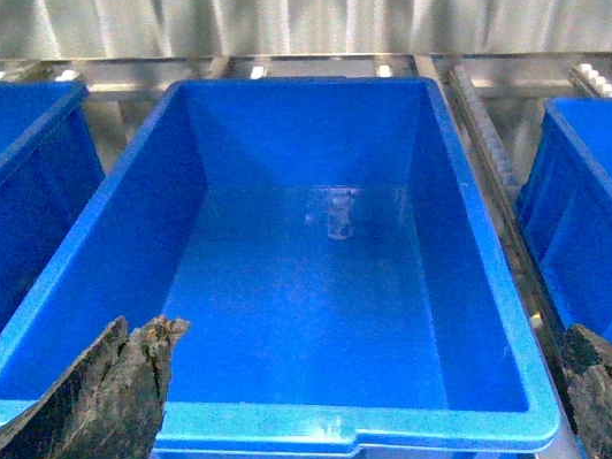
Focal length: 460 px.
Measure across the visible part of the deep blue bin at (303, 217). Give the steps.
Physical span ~ 35.2 cm
Edge pixels: (36, 284), (515, 290)
Span in the image = sqrt((515 - 36)**2 + (290 - 284)**2) = 479 px
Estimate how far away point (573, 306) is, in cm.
49.0
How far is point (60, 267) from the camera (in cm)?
34.9
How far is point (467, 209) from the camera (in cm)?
41.8
